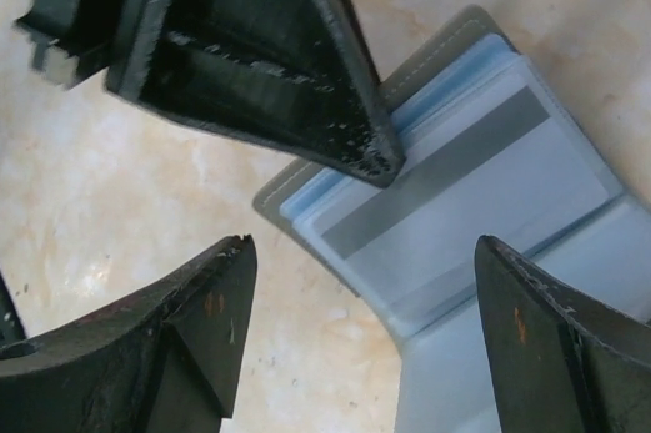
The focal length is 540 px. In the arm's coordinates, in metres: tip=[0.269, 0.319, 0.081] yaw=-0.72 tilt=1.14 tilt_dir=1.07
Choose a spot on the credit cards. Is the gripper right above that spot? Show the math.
Credit cards: pixel (432, 185)
Where the gripper would land: (420, 258)
Error right in the image ≈ 0.010 m
Error up in the image ≈ 0.022 m
Image right, in the arm's axes = (cos(yaw), sin(yaw)) = (cos(-0.72), sin(-0.72)) = (0.752, -0.659)
Image up, in the arm's axes = (-sin(yaw), cos(yaw)) = (0.659, 0.752)
Move = error right · image right + error up · image up = 0.010 · (0.752, -0.659) + 0.022 · (0.659, 0.752) = (0.022, 0.010) m
Goal = tip + move = (0.269, 0.319) + (0.022, 0.010) = (0.291, 0.329) m
Length of the move = √(0.022² + 0.010²) = 0.024 m
Lined up (within 0.02 m)? 0.024 ≥ 0.02, so no
